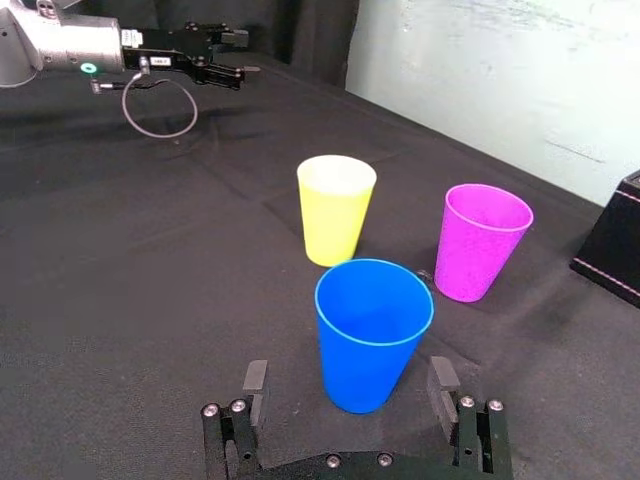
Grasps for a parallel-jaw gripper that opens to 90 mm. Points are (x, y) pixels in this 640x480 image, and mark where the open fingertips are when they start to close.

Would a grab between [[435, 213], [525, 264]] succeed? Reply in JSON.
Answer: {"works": true}

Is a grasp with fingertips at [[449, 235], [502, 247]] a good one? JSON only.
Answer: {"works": false, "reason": "too_narrow"}

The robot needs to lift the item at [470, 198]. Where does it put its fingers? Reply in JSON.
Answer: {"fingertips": [[425, 219], [532, 254]]}

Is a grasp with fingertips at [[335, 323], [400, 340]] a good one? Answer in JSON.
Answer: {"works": false, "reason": "too_narrow"}

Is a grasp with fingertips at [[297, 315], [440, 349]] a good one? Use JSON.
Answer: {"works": true}

